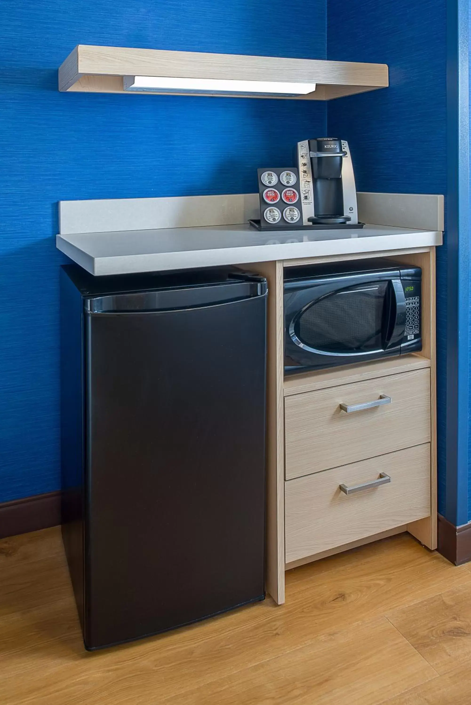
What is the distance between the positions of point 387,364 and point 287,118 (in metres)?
0.98

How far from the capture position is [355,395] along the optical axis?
1716 millimetres

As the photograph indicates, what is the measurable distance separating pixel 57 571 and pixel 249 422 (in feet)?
2.59

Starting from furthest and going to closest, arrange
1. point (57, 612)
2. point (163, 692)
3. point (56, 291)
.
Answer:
point (56, 291) > point (57, 612) > point (163, 692)

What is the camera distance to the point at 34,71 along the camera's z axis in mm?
1821

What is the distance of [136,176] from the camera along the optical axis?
6.57ft

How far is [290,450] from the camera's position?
1652 millimetres

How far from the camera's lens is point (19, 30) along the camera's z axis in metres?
1.79

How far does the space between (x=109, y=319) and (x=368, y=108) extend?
47.7 inches

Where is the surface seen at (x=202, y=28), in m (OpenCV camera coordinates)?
(-0.11, -1.04, 2.00)

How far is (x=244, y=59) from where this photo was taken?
5.52 ft

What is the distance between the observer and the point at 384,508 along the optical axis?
1.84 m

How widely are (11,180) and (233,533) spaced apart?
1.20 m

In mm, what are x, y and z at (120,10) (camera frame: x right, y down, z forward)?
(-347, -1038, 1887)

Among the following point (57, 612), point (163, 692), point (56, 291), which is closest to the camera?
point (163, 692)

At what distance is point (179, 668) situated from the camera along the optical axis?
148 cm

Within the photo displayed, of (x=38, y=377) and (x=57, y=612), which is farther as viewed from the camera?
(x=38, y=377)

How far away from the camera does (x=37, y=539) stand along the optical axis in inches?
79.8

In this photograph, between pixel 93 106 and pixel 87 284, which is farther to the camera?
pixel 93 106

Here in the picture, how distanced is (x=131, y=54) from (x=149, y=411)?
2.95 ft

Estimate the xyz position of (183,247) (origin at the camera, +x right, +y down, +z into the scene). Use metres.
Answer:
(-0.13, -0.26, 1.52)

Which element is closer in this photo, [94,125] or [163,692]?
[163,692]

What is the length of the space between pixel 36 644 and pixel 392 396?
1144mm
